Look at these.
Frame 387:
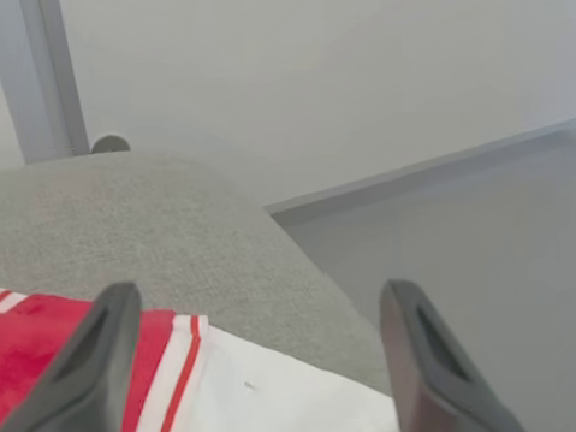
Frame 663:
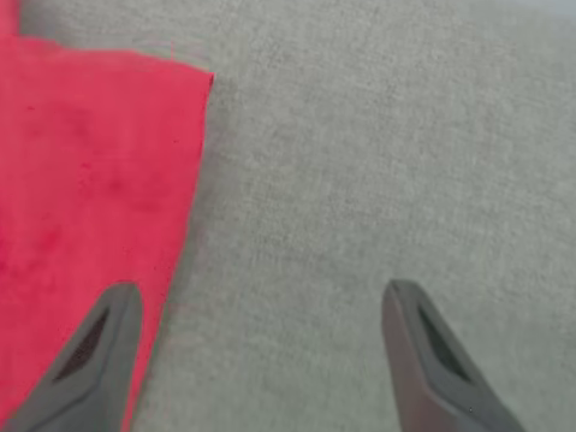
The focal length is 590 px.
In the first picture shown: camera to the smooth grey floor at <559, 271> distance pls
37.2 in
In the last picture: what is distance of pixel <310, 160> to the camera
9.5 in
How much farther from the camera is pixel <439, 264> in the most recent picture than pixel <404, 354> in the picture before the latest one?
5.0 in
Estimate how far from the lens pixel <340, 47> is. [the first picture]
30.8 in
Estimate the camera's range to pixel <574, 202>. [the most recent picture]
9.4 in
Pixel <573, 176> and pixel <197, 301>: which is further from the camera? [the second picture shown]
Pixel <573, 176>
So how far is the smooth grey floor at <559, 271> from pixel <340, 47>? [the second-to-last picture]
19.4 in
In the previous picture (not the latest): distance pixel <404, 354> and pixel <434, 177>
43.6 in
